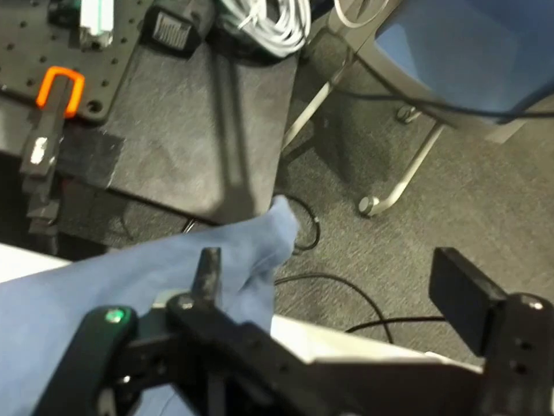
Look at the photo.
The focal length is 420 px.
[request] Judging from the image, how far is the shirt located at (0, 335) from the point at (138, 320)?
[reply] Straight-line distance, the shirt located at (0, 335) to the point at (138, 320): 9.4 inches.
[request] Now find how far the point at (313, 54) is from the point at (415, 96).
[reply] Going straight from the point at (415, 96) to the point at (313, 54) covers 23.2 inches.
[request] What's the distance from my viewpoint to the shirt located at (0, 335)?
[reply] The camera is separated from the shirt located at (0, 335) by 11.1 inches.
